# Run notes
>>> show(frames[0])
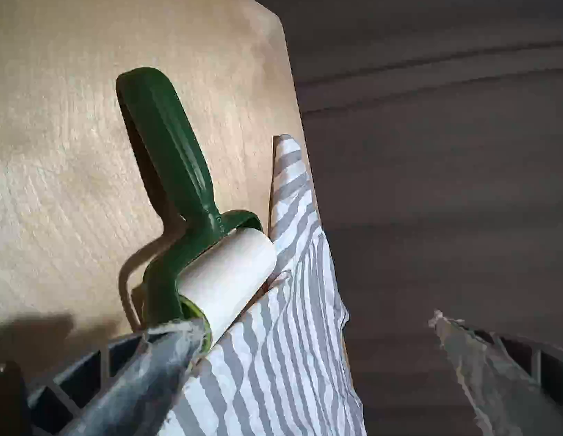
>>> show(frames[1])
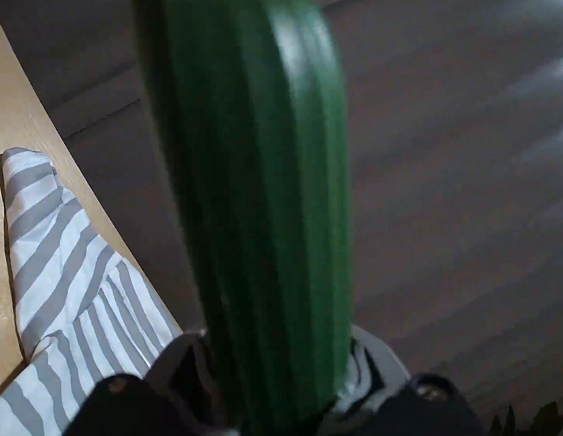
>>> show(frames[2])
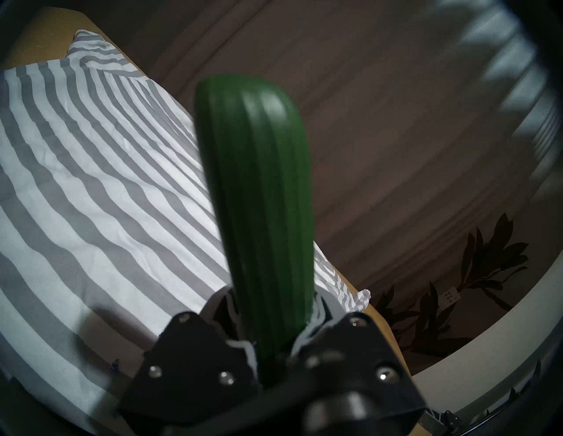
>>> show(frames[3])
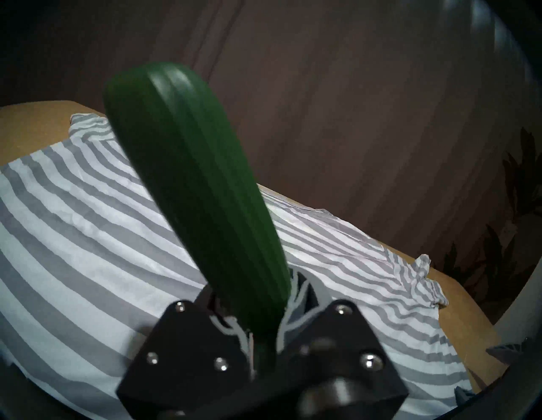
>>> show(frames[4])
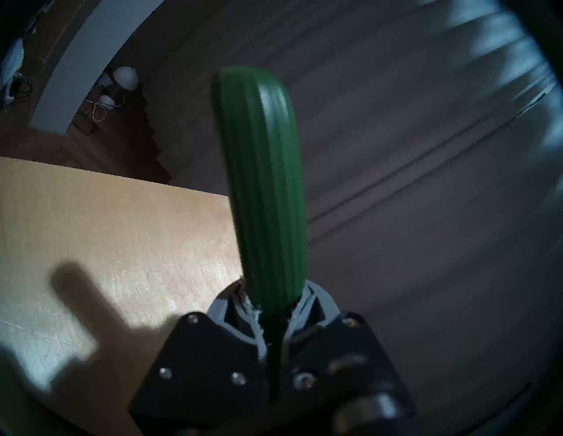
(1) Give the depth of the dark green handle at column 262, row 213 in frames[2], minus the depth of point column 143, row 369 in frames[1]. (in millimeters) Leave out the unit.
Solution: -309
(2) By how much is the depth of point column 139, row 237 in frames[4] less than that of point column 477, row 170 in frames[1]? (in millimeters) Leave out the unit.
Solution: 927
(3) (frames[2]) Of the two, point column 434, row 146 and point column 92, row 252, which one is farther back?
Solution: point column 434, row 146
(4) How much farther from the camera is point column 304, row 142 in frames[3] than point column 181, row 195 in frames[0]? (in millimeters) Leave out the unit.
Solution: 784
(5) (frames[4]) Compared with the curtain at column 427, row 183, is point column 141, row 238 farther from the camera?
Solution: no
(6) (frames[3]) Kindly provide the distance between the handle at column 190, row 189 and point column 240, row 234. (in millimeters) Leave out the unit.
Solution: 21
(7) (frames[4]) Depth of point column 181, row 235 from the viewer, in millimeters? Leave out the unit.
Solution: 254
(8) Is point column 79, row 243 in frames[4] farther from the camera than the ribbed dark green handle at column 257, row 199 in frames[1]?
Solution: yes
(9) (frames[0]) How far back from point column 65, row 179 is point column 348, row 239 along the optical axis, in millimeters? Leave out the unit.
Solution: 1024
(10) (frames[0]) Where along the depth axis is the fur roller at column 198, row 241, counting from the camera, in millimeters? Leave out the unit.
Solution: 197
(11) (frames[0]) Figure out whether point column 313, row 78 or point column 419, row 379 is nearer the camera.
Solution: point column 313, row 78
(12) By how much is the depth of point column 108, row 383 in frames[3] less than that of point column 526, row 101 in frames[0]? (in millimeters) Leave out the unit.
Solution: 783
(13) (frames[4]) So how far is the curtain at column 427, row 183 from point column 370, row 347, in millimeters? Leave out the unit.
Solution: 1023
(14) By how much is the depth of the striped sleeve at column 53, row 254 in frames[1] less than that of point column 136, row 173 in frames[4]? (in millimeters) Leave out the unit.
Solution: 828
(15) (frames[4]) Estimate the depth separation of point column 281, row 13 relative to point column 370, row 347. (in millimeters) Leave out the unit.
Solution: 1021
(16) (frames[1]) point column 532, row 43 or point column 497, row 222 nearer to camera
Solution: point column 532, row 43
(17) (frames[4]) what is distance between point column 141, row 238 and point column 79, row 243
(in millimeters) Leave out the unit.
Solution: 61
